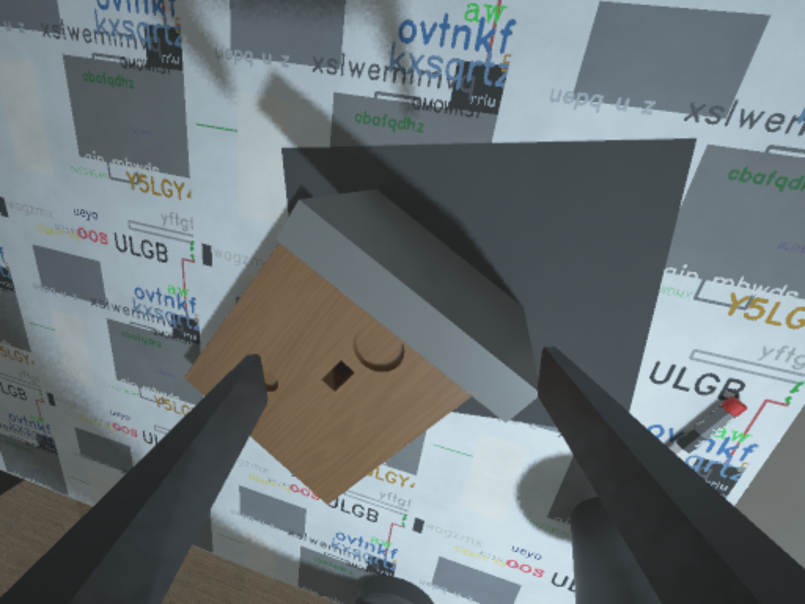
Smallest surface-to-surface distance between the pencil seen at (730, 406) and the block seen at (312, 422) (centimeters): 13.6
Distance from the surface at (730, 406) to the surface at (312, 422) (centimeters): 30.6
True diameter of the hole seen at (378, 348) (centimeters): 4.1
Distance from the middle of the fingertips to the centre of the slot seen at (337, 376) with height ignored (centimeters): 13.0
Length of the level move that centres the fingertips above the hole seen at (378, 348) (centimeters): 8.5
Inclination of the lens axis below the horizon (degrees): 66
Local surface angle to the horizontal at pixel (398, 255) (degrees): 90
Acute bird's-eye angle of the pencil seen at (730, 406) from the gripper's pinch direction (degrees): 60
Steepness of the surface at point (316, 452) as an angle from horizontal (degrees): 0
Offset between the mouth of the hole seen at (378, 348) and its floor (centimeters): 0.7
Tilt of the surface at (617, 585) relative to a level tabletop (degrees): 83
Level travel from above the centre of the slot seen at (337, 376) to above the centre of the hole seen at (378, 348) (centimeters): 4.5
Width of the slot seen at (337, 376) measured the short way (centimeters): 1.5
